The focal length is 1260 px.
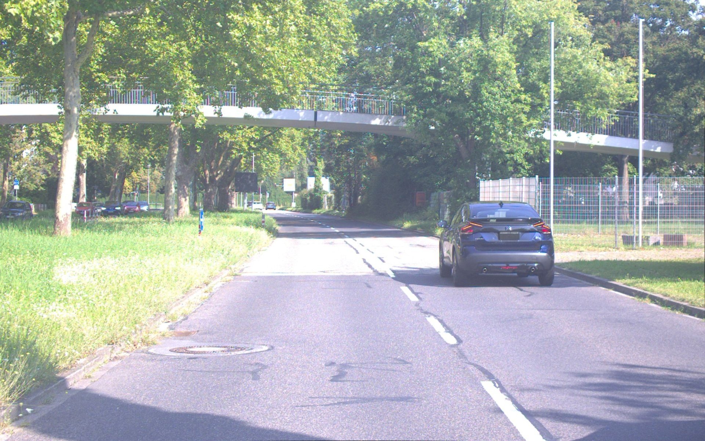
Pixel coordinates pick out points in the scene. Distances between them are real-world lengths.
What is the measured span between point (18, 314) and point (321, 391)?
10.9 ft

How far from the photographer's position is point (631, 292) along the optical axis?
811 inches

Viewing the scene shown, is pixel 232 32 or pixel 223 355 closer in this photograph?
pixel 223 355

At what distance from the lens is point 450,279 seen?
2411cm

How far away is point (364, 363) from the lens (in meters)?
11.7

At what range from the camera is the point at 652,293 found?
19.7 metres

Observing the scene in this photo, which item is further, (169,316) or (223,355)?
(169,316)

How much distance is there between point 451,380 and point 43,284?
17.6 feet

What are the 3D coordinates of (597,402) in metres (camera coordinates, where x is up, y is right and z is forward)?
(-1.39, 1.87, 9.47)

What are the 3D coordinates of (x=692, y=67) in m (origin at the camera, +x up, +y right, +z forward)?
(7.09, 16.42, 60.28)

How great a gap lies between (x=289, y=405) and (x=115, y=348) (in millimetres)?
3584

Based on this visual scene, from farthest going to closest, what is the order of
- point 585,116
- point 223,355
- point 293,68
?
point 585,116 → point 293,68 → point 223,355

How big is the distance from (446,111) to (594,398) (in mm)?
41914

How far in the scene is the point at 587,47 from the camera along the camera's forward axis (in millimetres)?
50383

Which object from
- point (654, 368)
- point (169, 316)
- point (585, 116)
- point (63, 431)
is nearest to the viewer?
point (63, 431)

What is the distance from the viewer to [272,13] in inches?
1365

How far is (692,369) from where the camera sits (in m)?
11.3

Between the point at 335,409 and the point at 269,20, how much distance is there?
23915 mm

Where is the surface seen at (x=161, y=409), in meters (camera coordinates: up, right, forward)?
(-1.41, -1.39, 9.26)

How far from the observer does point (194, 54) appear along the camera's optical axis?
42.6 metres

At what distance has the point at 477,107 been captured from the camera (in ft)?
166

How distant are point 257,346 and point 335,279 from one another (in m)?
11.1

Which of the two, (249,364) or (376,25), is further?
(376,25)
